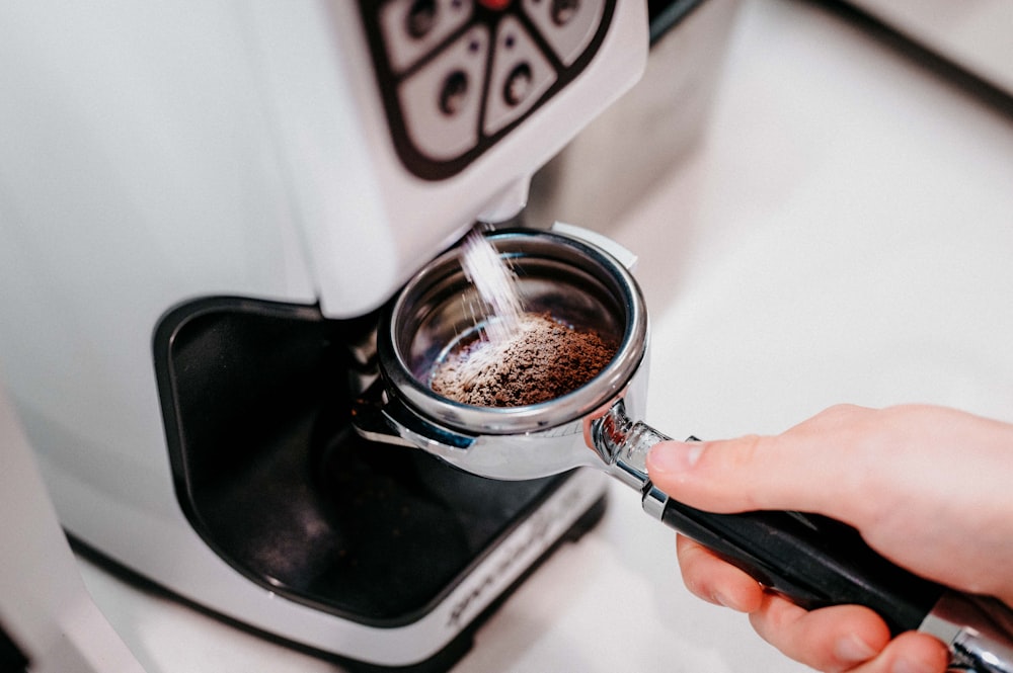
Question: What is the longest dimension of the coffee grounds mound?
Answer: 2.1 in

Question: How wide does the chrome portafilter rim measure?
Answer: 2.8 in

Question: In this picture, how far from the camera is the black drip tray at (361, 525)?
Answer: 18.2 in

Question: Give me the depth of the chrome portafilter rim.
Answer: 16.5 in

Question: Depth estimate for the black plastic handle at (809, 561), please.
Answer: 14.6 in

